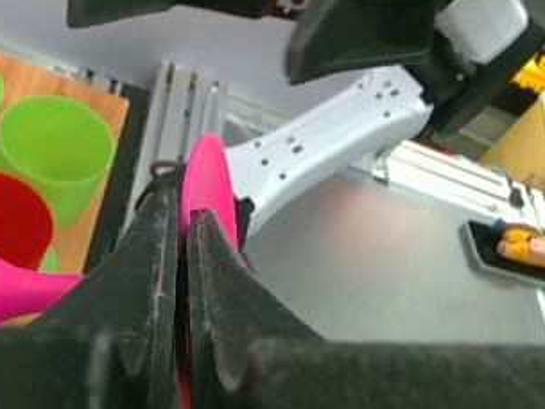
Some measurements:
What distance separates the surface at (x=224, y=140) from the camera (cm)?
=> Around 81.1 cm.
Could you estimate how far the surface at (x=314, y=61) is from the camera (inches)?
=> That's 8.0 in.
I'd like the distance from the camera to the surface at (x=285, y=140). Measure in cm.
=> Somewhere near 56.0 cm.
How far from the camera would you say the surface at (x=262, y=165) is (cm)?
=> Its depth is about 54.8 cm.
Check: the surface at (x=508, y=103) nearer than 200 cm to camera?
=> No
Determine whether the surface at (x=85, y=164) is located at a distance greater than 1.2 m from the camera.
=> No
